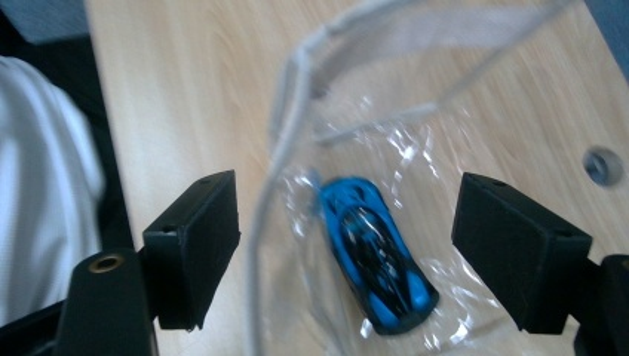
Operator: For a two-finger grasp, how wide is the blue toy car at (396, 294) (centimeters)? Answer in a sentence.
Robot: The physical width of the blue toy car at (396, 294) comes out to 6.3 centimeters.
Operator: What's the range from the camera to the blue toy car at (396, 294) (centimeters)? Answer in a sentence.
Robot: Seen from the camera, the blue toy car at (396, 294) lies at a depth of 28.6 centimeters.
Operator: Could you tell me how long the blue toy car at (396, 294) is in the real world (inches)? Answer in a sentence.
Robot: Based on the photo, the length of the blue toy car at (396, 294) is estimated at 5.8 inches.
